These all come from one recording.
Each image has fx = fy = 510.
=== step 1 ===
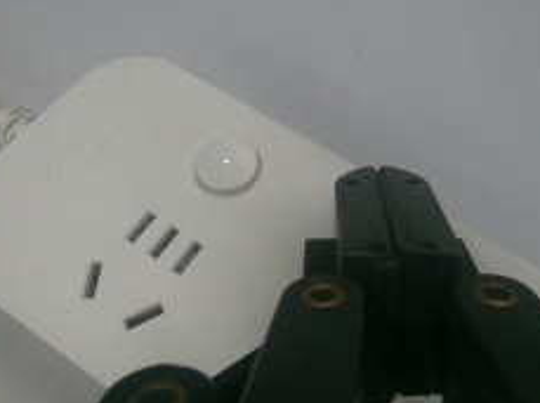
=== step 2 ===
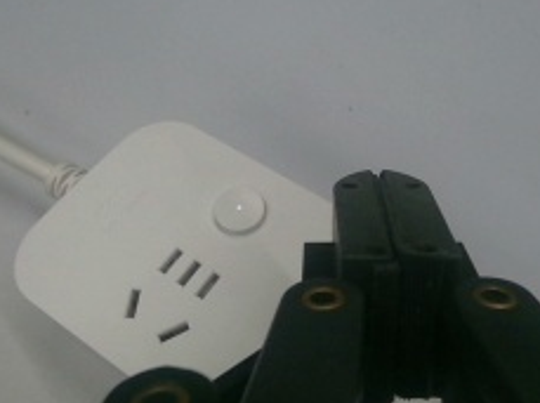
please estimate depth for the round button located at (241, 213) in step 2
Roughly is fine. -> I'd estimate 6 inches.
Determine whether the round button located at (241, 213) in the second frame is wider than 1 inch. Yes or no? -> no
